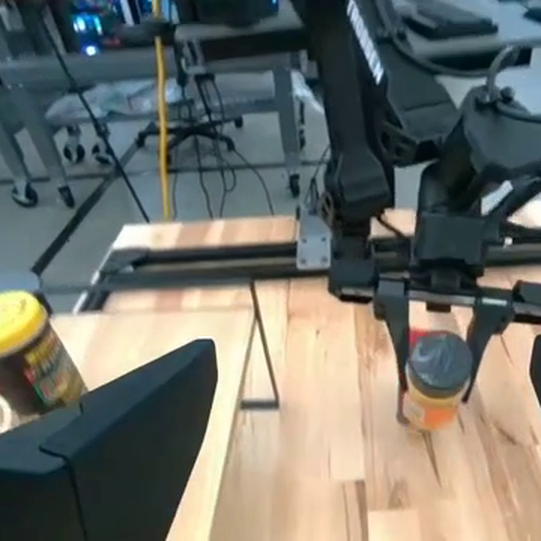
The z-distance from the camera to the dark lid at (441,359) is 14 inches.
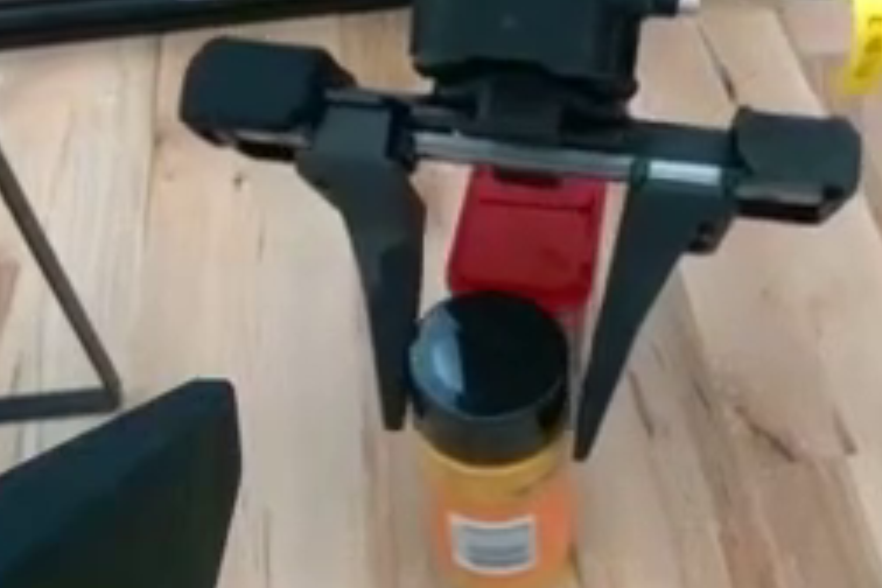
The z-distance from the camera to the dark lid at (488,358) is 12 inches.
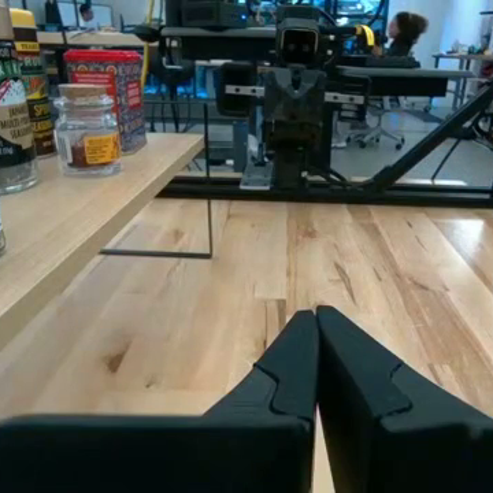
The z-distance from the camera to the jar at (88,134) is 12 inches.
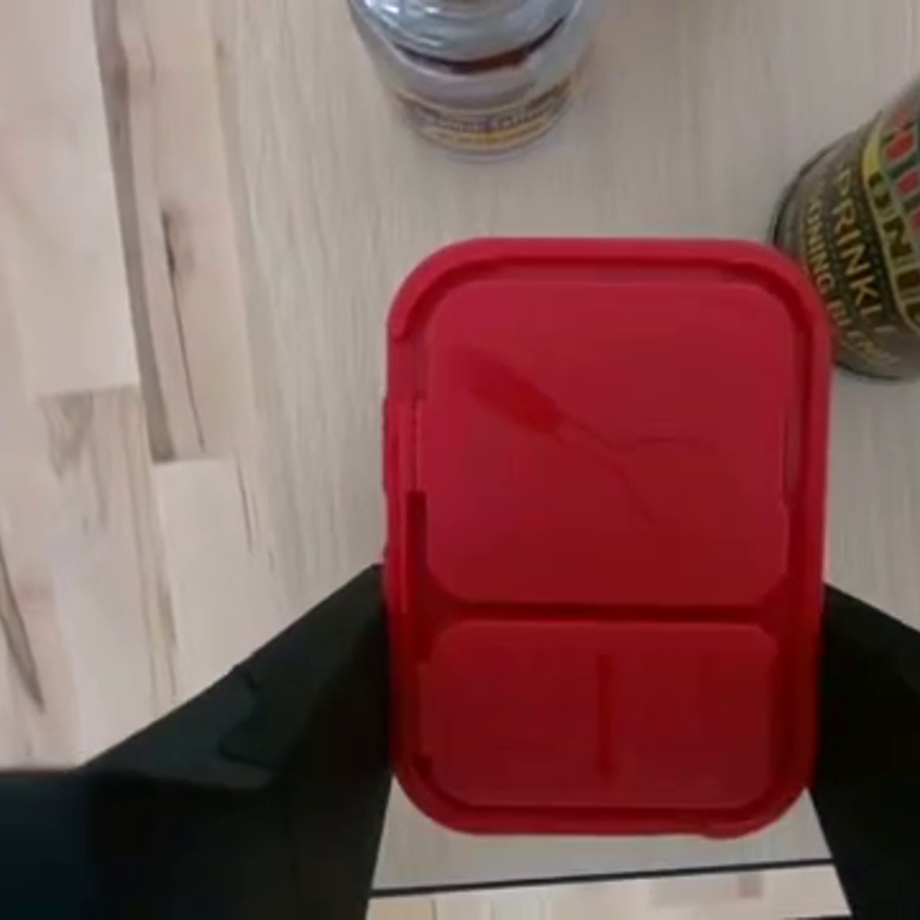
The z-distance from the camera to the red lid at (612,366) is 3 inches.
